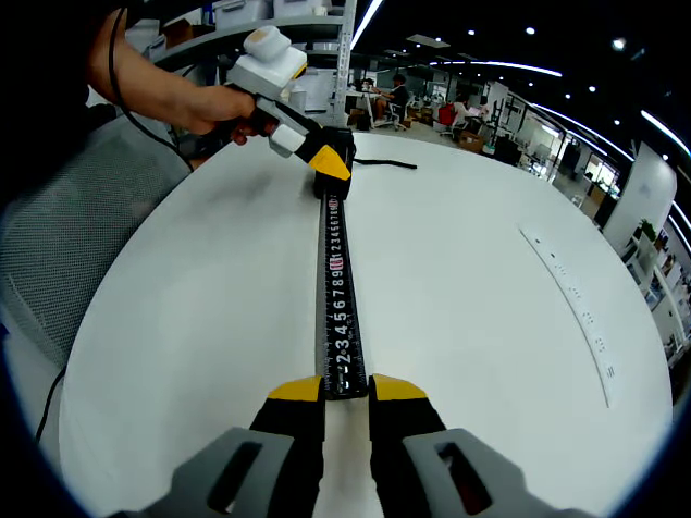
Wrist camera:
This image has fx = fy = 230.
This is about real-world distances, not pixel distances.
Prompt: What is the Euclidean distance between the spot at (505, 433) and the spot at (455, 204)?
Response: Close to 301 mm.

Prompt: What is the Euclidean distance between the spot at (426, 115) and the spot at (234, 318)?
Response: Close to 5994 mm.

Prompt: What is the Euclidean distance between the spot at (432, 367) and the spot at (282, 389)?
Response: Close to 104 mm.

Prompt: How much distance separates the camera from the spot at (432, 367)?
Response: It's about 136 mm away.

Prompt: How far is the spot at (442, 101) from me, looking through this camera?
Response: The spot at (442, 101) sits about 4248 mm away.

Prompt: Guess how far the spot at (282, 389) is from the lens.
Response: Approximately 81 mm.

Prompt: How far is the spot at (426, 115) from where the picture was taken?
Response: It's about 4556 mm away.

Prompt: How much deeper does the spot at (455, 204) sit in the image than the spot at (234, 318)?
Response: Around 157 mm deeper.

